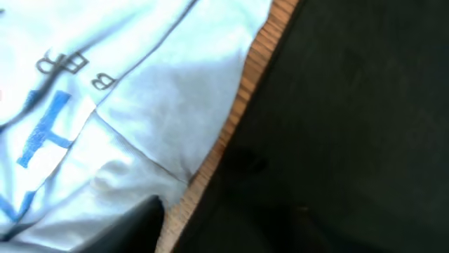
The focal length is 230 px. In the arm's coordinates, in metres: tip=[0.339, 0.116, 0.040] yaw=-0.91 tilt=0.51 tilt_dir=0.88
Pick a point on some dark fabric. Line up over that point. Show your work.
Dark fabric: at (342, 133)
Where the gripper would land: (232, 184)
Offset right in the picture ≈ 0.064 m
Offset up in the picture ≈ 0.032 m
Picture right, in the arm's axes = (cos(yaw), sin(yaw)) = (cos(-0.91), sin(-0.91)) = (0.614, -0.790)
Picture up, in the arm's axes = (-sin(yaw), cos(yaw)) = (0.790, 0.614)
Move = offset right * picture right + offset up * picture up = 0.064 * (0.614, -0.790) + 0.032 * (0.790, 0.614) = (0.065, -0.031) m
New position = tip + move = (0.339, 0.116) + (0.065, -0.031) = (0.404, 0.085) m
Distance to move = sqrt(0.065^2 + (-0.031)^2) = 0.072 m
Lined up already (within 0.02 m)? 0.072 >= 0.02, so no
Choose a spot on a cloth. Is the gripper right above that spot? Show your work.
Cloth: at (106, 148)
Where the gripper would land: (232, 184)
Offset right in the picture ≈ -0.075 m
Offset up in the picture ≈ 0.022 m
Picture right, in the arm's axes = (cos(yaw), sin(yaw)) = (cos(-0.91), sin(-0.91)) = (0.614, -0.790)
Picture up, in the arm's axes = (-sin(yaw), cos(yaw)) = (0.790, 0.614)
Move = offset right * picture right + offset up * picture up = -0.075 * (0.614, -0.790) + 0.022 * (0.790, 0.614) = (-0.029, 0.073) m
New position = tip + move = (0.339, 0.116) + (-0.029, 0.073) = (0.310, 0.189) m
Distance to move = sqrt((-0.029)^2 + 0.073^2) = 0.079 m
Lined up (within 0.02 m)? 0.079 >= 0.02, so no
